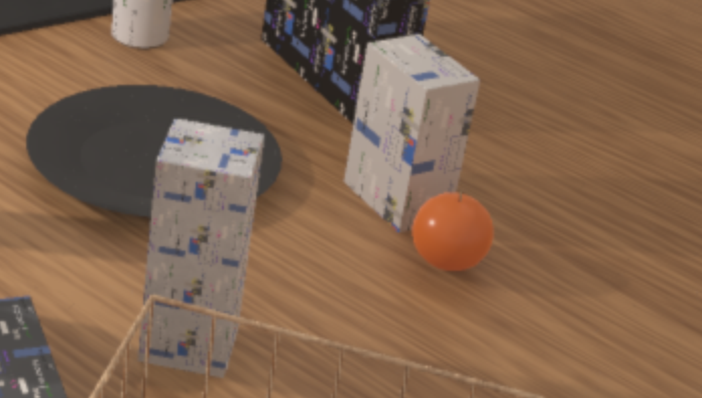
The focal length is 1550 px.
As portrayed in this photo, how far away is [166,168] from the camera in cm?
118.7

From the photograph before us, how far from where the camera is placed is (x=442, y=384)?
1.325 meters

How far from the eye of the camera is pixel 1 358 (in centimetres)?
118.0

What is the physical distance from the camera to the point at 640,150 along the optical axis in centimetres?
172.5

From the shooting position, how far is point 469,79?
4.786 ft
